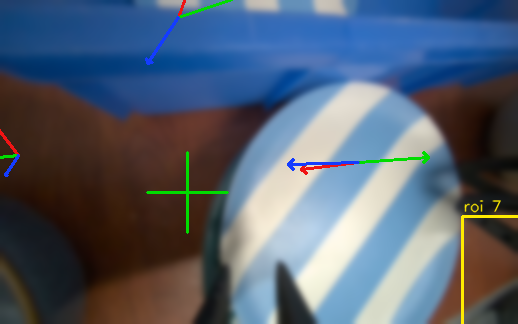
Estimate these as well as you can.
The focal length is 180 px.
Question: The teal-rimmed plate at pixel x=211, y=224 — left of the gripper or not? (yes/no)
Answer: Yes.

